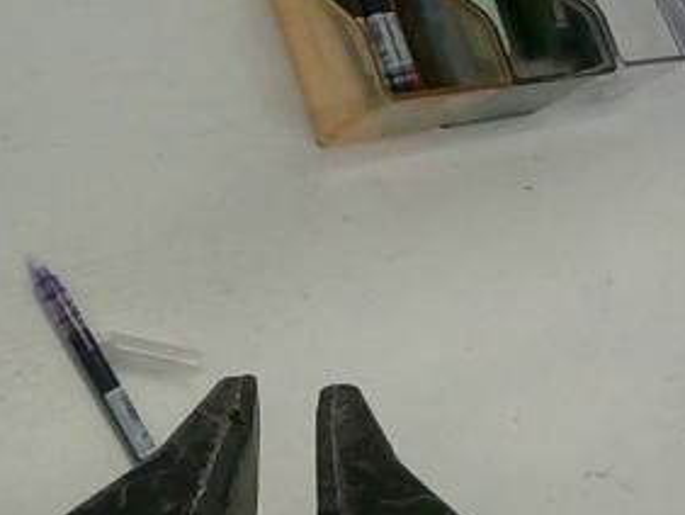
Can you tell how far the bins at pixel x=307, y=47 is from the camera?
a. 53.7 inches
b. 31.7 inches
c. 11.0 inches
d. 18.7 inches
d
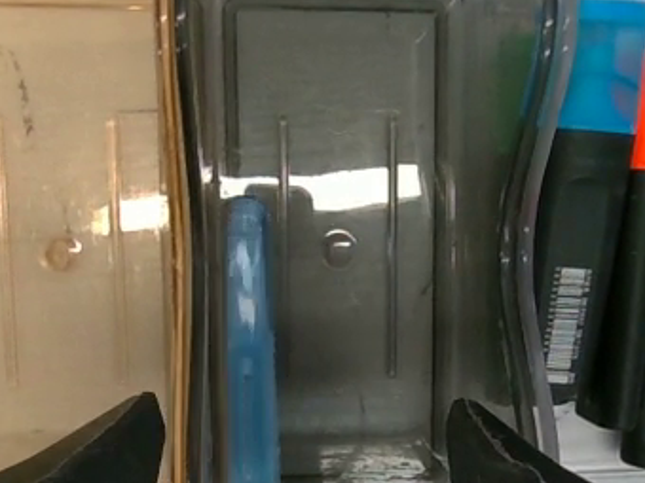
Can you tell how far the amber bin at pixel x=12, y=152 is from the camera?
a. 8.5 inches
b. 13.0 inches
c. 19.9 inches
a
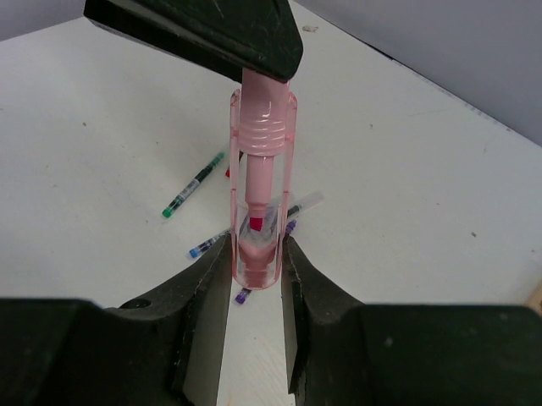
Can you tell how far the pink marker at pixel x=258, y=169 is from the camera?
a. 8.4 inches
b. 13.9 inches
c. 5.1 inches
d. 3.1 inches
c
